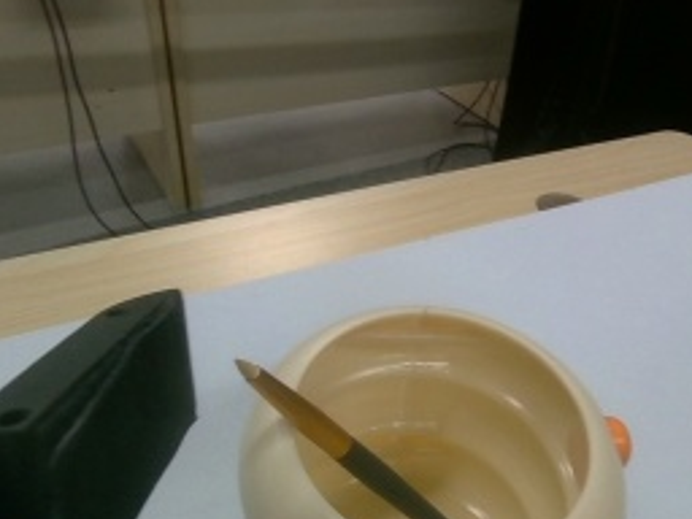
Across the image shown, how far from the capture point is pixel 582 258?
377 mm

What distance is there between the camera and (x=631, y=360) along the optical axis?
0.304 metres

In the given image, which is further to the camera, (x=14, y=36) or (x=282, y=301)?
(x=14, y=36)

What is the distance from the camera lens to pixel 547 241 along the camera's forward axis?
0.390 metres

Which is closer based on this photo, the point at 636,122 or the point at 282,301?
the point at 282,301

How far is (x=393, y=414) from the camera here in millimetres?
205

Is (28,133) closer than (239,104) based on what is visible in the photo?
Yes

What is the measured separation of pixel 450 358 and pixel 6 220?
4.763 ft

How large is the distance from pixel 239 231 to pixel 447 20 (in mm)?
1419

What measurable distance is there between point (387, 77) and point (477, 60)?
330 mm

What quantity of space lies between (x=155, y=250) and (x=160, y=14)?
1.028 m

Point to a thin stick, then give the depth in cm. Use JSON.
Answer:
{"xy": [355, 455], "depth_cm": 14.5}

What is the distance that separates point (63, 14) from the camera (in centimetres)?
115.8

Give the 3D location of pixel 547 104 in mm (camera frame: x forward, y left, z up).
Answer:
(1427, -503, 387)

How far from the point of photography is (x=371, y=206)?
0.449 m

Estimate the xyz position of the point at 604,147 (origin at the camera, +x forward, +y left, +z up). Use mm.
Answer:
(563, -257, 111)

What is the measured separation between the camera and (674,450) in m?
0.260

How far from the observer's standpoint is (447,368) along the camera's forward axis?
0.633 ft
